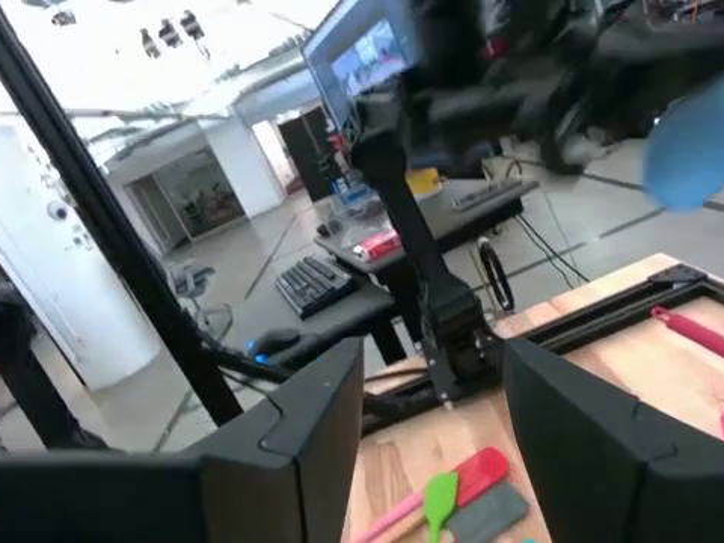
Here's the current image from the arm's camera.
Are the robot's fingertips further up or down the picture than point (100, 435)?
up
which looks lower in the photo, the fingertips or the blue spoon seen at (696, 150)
the fingertips
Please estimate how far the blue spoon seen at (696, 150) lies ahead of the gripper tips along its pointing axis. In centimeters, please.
22.3
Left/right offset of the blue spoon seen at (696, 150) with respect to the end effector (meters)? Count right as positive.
+0.185
